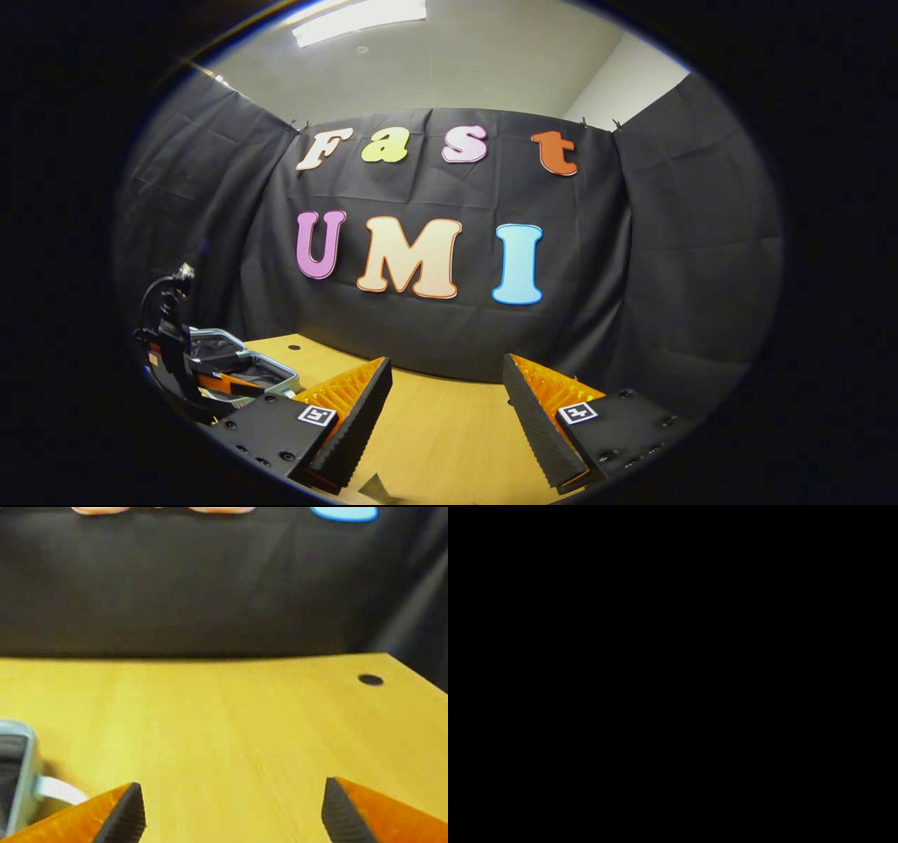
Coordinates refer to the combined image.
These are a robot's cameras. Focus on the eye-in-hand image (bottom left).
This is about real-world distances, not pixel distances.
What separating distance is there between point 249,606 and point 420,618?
462 millimetres

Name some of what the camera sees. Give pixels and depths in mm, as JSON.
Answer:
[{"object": "drilled wooden table", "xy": [230, 723], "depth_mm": 522}]

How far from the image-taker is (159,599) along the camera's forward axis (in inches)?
25.39

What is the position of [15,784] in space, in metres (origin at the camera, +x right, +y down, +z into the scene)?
(-0.226, 0.142, 0.325)

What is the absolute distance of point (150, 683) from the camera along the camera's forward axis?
0.61m

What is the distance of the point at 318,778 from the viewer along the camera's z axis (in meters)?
0.41

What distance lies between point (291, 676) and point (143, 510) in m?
0.45

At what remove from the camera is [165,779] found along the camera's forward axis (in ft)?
1.30

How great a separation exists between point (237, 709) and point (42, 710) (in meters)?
0.31

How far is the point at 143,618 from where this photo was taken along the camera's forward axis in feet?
2.16

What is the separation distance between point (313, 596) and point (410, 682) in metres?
0.29

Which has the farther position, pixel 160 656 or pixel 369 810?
pixel 160 656

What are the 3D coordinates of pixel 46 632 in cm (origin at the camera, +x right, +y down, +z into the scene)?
(-35.1, -8.8, 63.4)

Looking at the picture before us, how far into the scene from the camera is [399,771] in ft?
1.37

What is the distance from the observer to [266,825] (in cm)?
34.0

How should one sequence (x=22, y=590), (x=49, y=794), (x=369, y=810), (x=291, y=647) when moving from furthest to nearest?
(x=291, y=647), (x=22, y=590), (x=49, y=794), (x=369, y=810)

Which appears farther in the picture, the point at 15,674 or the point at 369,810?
the point at 15,674

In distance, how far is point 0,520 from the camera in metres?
0.50
